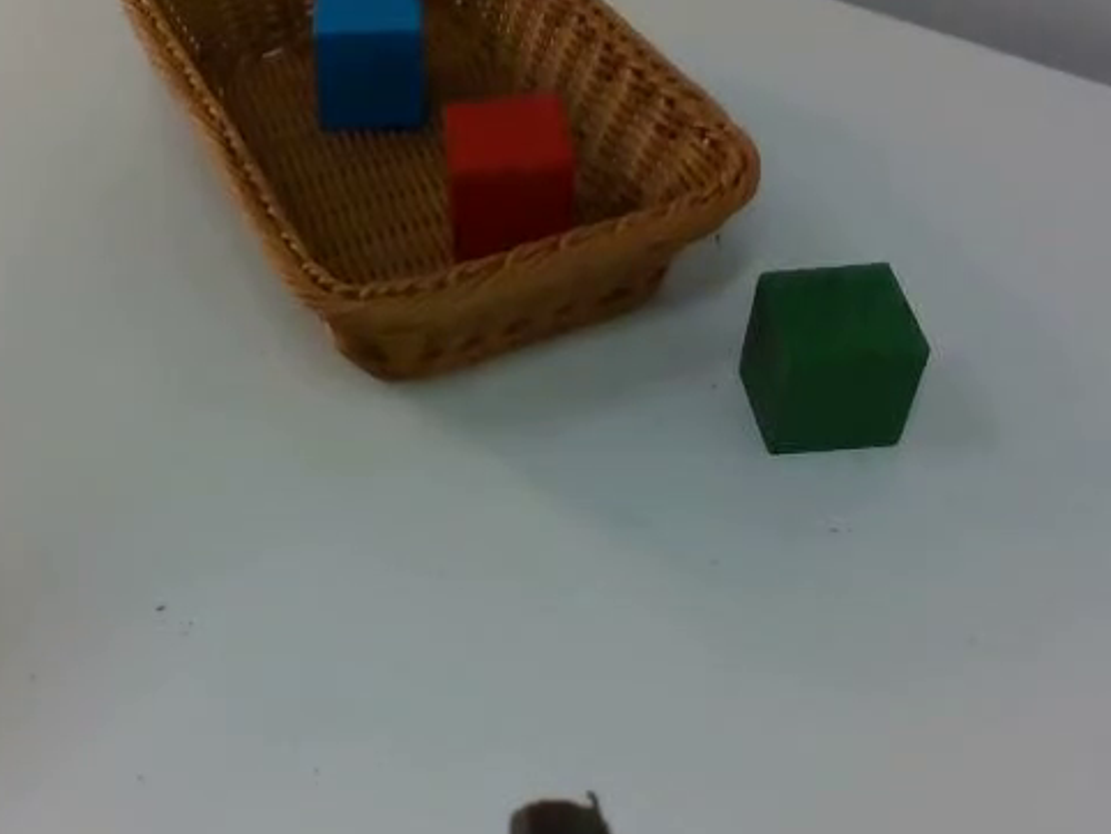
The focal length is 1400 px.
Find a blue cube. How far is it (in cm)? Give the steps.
Pixel: (365, 14)
Edge pixels: (314, 53), (422, 49)
Size in the image = √((422 - 314)² + (53 - 49)²) = 108 px
Real size ≈ 4.9 cm
Depth = focal length · real size / size in the image = 1400 · 4.9 / 108 = 63.5 cm
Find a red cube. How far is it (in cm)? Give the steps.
Pixel: (508, 148)
Edge pixels: (449, 182), (575, 168)
Size in the image = √((575 - 449)² + (182 - 168)²) = 127 px
Real size ≈ 5.0 cm
Depth = focal length · real size / size in the image = 1400 · 5.0 / 127 = 55.1 cm
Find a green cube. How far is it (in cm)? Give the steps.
Pixel: (837, 349)
Edge pixels: (740, 365), (928, 351)
Size in the image = √((928 - 740)² + (365 - 351)²) = 189 px
Real size ≈ 7.3 cm
Depth = focal length · real size / size in the image = 1400 · 7.3 / 189 = 54.1 cm
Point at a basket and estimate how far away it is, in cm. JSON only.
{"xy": [344, 210], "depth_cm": 63.1}
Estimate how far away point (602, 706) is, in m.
0.464
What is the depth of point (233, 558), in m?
0.512
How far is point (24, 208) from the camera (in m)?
0.658
